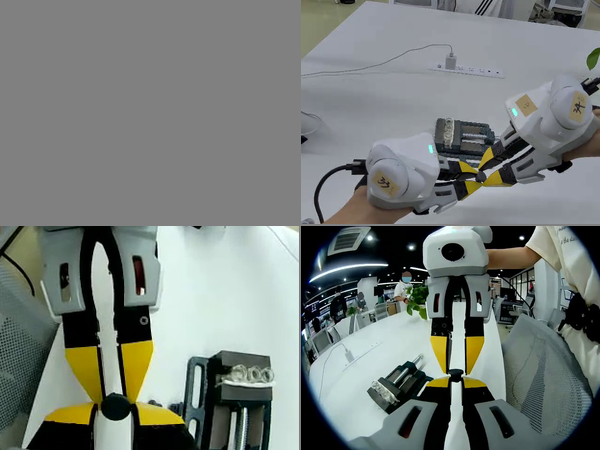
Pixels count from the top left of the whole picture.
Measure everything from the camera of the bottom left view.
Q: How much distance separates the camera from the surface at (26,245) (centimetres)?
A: 125 centimetres.
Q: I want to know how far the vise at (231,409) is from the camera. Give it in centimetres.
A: 23 centimetres.
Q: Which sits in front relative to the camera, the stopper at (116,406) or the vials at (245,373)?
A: The stopper.
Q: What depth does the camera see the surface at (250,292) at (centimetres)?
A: 35 centimetres.
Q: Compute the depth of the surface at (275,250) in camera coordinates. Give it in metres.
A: 0.43 metres.
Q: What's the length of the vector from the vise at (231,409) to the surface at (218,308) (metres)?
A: 0.16 metres.
